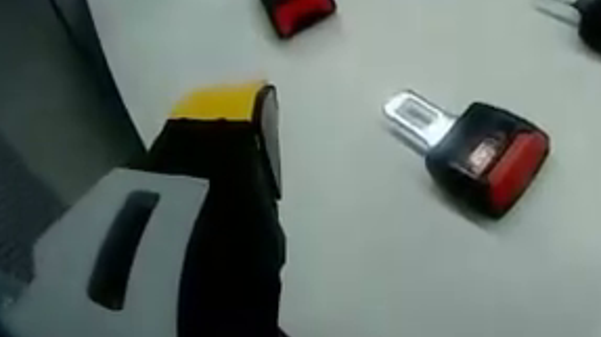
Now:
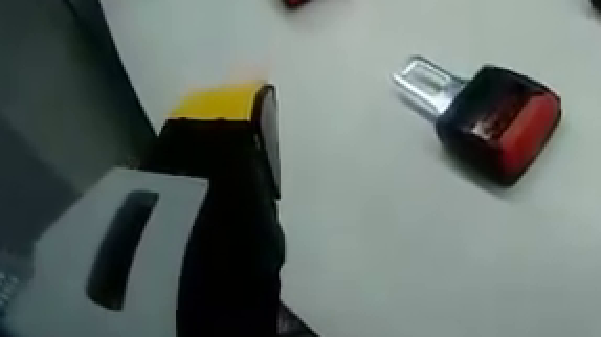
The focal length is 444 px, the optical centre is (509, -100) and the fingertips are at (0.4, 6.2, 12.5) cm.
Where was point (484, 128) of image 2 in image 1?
[473, 164]
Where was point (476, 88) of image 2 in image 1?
[465, 125]
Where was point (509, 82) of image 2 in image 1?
[498, 119]
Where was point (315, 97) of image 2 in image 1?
[308, 125]
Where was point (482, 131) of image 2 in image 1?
[471, 167]
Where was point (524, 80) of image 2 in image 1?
[512, 118]
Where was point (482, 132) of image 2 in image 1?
[471, 168]
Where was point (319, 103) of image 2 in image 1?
[312, 132]
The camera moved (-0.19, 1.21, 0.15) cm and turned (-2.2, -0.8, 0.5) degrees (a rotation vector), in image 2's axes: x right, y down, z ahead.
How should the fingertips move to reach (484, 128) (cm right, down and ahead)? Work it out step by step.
Same point in image 1: (473, 164)
Lens distortion: too large to triangulate
Estimated depth ≈ 18.5 cm
Right of the camera ≈ -1.1 cm
Down from the camera ≈ 10.5 cm
From the fingertips = (right, down, depth) - fingertips = (-1.1, 10.5, 18.5) - (0.4, 6.2, 12.5) = (-1.5, 4.3, 6.0) cm
If I closed now, would that point be between the fingertips? no
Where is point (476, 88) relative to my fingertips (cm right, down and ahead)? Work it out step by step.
Same point in image 1: (465, 125)
Lens distortion: too large to triangulate
Estimated depth ≈ 20.6 cm
Right of the camera ≈ -1.6 cm
Down from the camera ≈ 9.4 cm
From the fingertips = (right, down, depth) - fingertips = (-1.6, 9.4, 20.6) - (0.4, 6.2, 12.5) = (-2.0, 3.2, 8.1) cm
If I closed now, would that point be between the fingertips? no
